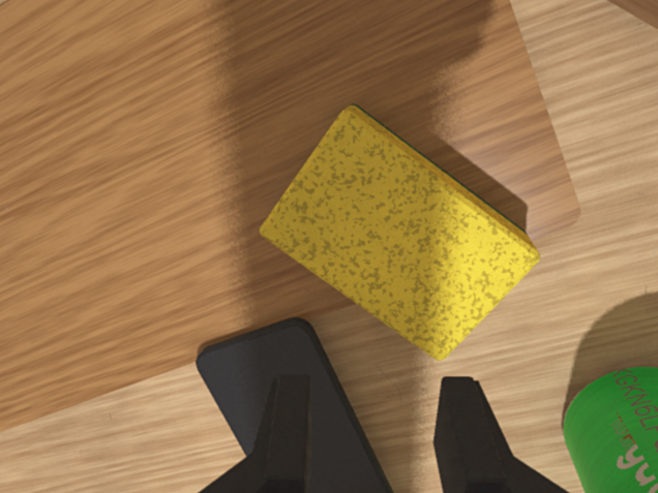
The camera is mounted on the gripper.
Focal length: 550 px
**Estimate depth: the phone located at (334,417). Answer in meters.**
Around 0.305 m

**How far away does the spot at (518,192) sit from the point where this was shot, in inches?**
Around 10.1 in

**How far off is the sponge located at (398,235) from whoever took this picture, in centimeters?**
Around 23.8 cm

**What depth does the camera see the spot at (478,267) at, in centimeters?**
Around 23.8 cm

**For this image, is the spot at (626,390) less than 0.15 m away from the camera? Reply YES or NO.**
NO

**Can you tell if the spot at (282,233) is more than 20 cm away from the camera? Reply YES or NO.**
YES

